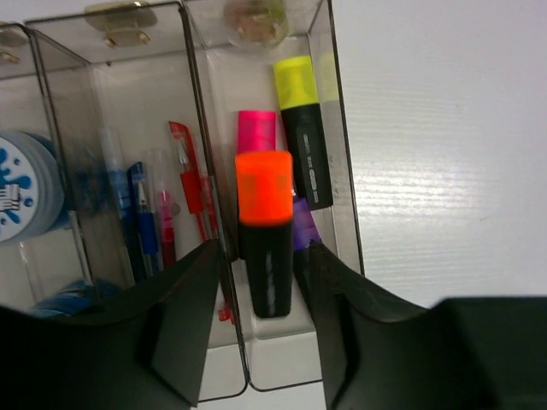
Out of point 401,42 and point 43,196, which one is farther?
point 401,42

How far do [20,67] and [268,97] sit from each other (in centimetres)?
16.5

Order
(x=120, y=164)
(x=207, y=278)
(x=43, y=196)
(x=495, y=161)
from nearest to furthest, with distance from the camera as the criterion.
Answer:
(x=207, y=278), (x=43, y=196), (x=120, y=164), (x=495, y=161)

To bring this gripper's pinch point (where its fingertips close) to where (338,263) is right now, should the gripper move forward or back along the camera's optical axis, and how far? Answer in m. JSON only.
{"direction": "back", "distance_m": 0.039}

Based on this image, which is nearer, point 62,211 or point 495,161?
point 62,211

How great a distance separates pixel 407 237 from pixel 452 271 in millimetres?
47

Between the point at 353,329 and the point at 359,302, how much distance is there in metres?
0.015

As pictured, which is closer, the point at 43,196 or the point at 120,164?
the point at 43,196

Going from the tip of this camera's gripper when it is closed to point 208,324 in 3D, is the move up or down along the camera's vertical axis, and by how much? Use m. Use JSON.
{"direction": "down", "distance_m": 0.027}

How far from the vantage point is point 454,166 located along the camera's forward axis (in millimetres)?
252

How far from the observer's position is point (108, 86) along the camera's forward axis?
23.3 cm

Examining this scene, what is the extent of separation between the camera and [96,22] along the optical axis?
18.2 centimetres

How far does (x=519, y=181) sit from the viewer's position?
256mm

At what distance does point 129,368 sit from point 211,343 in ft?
0.702

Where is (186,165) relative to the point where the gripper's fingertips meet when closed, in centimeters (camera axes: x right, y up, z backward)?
(-5.6, 4.7, -8.6)

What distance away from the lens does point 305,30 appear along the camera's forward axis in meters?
0.226

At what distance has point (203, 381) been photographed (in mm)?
220

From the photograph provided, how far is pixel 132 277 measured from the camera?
0.241 metres

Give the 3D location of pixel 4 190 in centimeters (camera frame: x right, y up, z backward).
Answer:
(-14.0, 0.8, -17.0)

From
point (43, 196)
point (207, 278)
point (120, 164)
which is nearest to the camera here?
point (207, 278)

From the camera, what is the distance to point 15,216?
172 millimetres

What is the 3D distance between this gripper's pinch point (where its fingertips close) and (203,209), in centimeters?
10.4

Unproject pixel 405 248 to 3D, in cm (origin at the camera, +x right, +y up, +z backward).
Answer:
(9.9, -3.4, -25.8)

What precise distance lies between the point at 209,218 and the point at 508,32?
0.842ft

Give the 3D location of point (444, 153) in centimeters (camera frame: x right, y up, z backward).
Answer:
(12.6, 3.9, -25.1)

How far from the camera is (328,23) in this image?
183 mm

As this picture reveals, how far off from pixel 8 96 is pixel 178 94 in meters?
0.117
